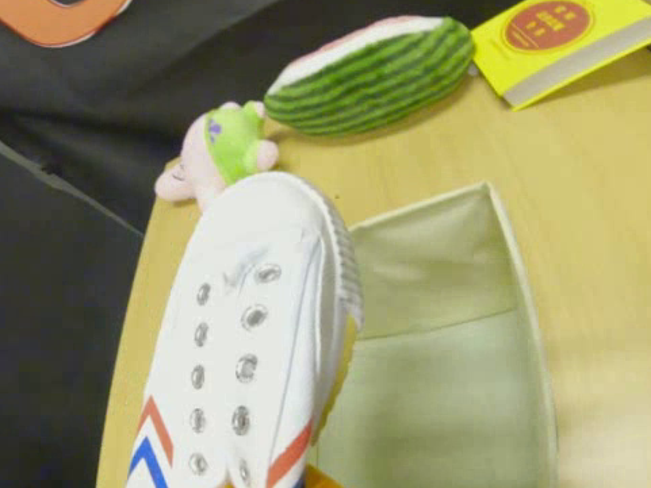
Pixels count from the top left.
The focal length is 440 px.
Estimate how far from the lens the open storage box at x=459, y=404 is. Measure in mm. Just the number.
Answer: 328
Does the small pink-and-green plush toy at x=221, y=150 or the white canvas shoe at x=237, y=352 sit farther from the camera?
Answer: small pink-and-green plush toy
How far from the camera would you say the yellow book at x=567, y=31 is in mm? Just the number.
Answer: 427
